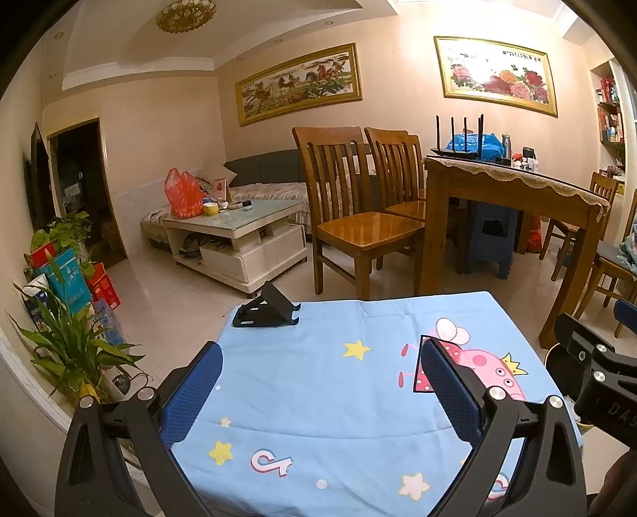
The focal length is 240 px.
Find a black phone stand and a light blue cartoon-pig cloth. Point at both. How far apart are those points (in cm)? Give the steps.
Black phone stand: at (270, 309), depth ≈ 53.4 cm
Light blue cartoon-pig cloth: at (313, 422), depth ≈ 30.7 cm
Difference across the image ≈ 17.0 cm
Depth difference = 53.4 − 30.7 = 22.7 cm
Distance = √(difference across the image² + depth difference²) = √(17.0² + 22.7²) = 28.4 cm
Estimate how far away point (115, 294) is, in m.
1.516
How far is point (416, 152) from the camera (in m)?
1.662
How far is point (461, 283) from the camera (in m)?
1.398
